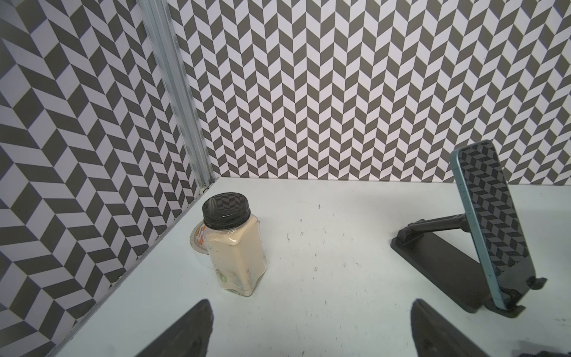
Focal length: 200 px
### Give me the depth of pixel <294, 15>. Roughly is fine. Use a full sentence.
Measured from the camera, pixel <294, 15> is 350 mm away.

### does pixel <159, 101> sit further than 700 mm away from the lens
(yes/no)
no

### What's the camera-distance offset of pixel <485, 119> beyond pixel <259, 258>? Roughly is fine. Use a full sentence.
The distance from the camera to pixel <485, 119> exceeds that to pixel <259, 258> by 177 mm.

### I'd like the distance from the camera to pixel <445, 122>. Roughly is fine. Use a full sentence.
The camera depth at pixel <445, 122> is 417 mm.

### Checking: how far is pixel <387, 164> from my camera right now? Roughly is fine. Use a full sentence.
The distance between the lens and pixel <387, 164> is 471 mm.

